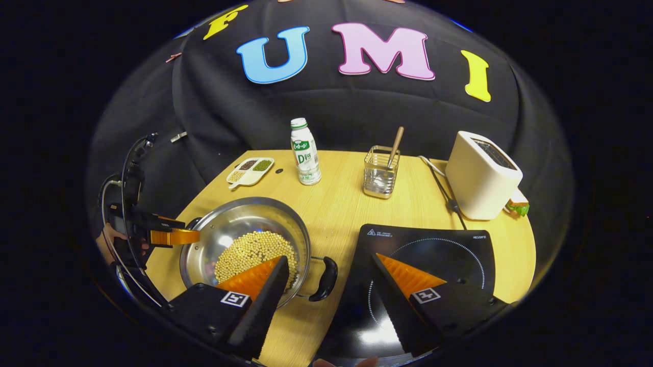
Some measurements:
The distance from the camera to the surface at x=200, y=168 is 80 centimeters.
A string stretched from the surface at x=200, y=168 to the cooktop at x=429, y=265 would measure 116 centimeters.
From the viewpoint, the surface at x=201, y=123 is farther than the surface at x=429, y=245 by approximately 39 centimeters.
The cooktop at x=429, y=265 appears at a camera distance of 20 centimeters.
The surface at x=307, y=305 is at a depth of 21 centimeters.
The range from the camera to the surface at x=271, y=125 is 68 centimeters.
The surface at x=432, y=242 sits 23 centimeters from the camera.
